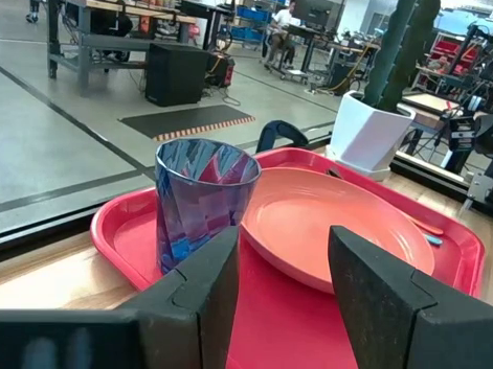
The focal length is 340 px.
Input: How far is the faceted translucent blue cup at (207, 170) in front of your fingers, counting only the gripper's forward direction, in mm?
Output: 215 mm
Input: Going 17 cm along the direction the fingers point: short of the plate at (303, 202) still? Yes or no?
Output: yes
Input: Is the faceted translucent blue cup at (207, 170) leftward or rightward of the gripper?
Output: left
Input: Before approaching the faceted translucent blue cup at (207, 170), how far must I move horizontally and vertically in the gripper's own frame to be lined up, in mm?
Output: left: 59 mm, down: 44 mm
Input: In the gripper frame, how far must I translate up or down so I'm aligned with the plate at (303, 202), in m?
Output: down: 0.139 m
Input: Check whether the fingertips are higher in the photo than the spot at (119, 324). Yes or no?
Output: yes
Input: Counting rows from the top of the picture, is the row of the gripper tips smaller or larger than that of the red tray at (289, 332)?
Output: smaller
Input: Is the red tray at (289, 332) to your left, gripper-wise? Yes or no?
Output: no
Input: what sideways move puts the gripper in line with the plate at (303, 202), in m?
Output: right: 0.054 m
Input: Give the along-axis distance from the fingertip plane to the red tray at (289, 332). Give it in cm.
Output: 13.6 cm
